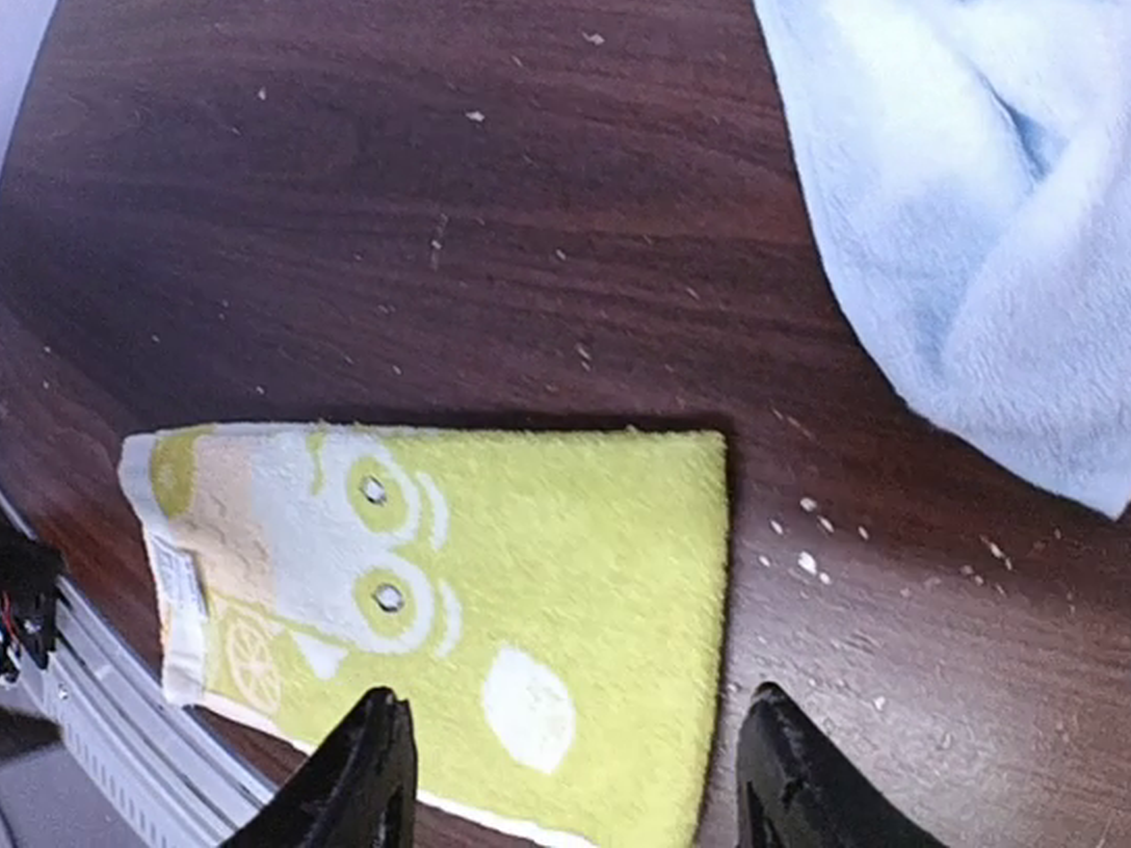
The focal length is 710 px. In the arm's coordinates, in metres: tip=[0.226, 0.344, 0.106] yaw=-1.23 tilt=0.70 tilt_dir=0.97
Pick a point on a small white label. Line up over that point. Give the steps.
Small white label: at (179, 578)
Spot straight below the gripper: (726, 595)
Gap right in the picture ≈ -0.223 m
Gap up in the picture ≈ -0.018 m, ignoring height (the point only appears above the landing spot because of the viewpoint)
Picture right, in the arm's axes = (cos(yaw), sin(yaw)) = (cos(-1.23), sin(-1.23)) = (0.334, -0.942)
Picture up, in the arm's axes = (-sin(yaw), cos(yaw)) = (0.942, 0.334)
Move = gap right · picture right + gap up · picture up = -0.223 · (0.334, -0.942) + (-0.018) · (0.942, 0.334) = (-0.091, 0.204) m
Target = tip + move = (0.226, 0.344) + (-0.091, 0.204) = (0.135, 0.548) m
Length of the move = √((-0.091)² + 0.204²) = 0.223 m
Lined up already (within 0.02 m)? 0.223 ≥ 0.02, so no
